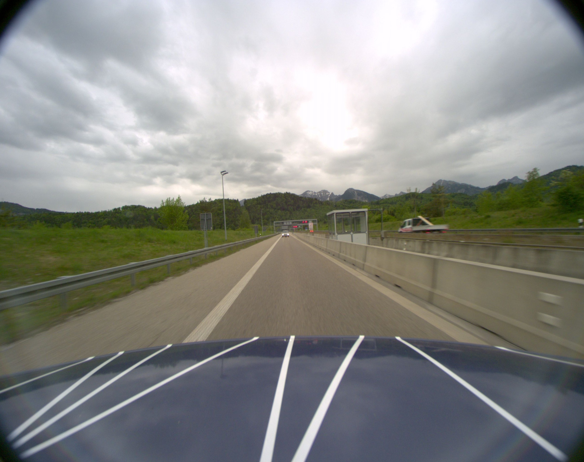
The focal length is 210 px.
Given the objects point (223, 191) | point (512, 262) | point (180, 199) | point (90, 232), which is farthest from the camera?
point (180, 199)

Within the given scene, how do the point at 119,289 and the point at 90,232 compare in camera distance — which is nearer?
the point at 119,289

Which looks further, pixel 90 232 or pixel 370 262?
pixel 90 232

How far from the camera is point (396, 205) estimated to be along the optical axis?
59.4 metres

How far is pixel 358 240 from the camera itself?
1397 cm

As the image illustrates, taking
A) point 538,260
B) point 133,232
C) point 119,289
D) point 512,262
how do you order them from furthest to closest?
point 133,232 > point 119,289 > point 512,262 > point 538,260

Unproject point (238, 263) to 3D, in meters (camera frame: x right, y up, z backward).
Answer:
(-2.93, -1.63, -11.07)

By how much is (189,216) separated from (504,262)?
40.0 metres

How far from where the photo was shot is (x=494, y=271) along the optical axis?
6.46 m

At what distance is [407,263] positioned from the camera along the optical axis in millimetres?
4865

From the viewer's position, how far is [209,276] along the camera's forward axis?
7969mm

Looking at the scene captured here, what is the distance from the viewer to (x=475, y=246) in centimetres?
738

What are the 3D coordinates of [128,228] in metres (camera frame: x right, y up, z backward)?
(-14.46, 0.40, -18.05)

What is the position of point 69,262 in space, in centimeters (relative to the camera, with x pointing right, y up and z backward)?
(-990, -127, -906)

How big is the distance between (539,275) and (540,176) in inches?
1585

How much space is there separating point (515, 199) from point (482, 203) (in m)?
7.36

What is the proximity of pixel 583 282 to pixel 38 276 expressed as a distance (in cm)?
1602

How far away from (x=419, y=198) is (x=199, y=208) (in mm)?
46274

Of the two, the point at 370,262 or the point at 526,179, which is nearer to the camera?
the point at 370,262

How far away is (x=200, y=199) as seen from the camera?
4334cm

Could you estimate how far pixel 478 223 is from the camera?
28.2 metres

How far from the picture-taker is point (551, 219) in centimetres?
2103

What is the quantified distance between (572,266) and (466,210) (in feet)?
140
